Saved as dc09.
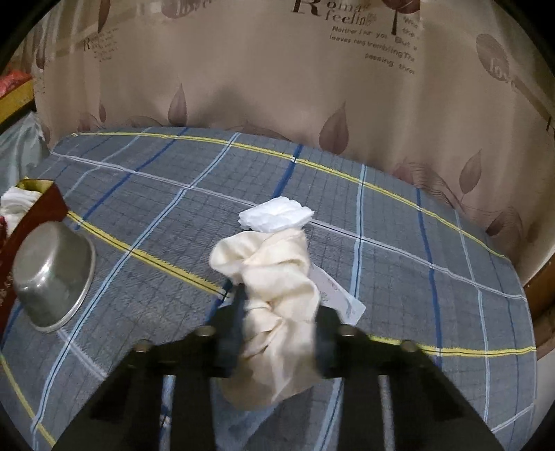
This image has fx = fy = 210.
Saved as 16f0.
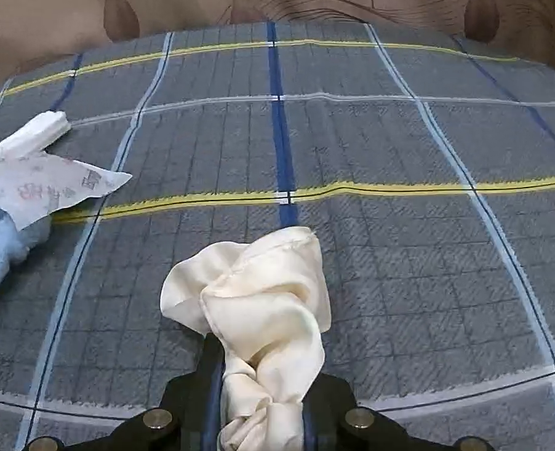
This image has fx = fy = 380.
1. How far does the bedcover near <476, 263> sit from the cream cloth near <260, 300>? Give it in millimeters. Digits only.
109
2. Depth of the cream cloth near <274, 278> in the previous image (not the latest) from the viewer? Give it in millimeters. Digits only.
108
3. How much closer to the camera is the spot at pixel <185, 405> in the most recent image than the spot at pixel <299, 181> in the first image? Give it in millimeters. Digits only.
194
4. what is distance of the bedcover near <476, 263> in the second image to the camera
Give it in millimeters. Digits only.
155
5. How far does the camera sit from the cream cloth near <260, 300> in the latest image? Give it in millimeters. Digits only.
103
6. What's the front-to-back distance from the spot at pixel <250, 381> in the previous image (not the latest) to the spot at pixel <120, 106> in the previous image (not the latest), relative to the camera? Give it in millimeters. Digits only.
247
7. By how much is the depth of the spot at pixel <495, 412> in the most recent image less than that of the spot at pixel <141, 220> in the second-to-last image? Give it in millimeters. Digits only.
91
